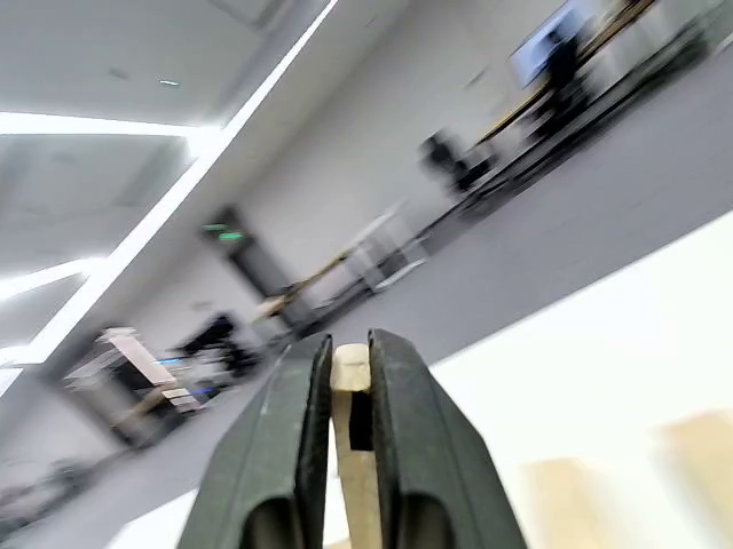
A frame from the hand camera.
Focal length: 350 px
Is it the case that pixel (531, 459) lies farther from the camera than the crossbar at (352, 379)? yes
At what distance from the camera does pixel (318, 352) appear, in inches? 3.3 inches
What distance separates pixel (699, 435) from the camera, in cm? 21.2 centimeters
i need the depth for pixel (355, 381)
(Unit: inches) 3.3 inches
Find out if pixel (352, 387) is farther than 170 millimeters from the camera no
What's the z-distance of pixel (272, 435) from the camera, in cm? 6.2 centimeters
